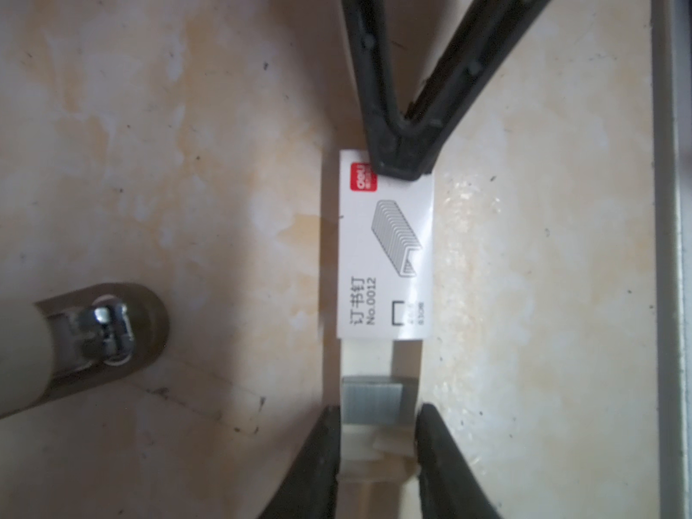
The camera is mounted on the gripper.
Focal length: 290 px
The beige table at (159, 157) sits 107 mm from the camera.
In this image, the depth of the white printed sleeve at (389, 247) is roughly 87 mm.
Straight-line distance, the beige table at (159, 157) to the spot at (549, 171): 144 mm.
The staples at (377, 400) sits 89 mm from the camera.
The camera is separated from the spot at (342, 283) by 88 mm.
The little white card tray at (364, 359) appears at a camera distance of 91 mm.
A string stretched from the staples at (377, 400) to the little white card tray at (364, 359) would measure 12 mm.
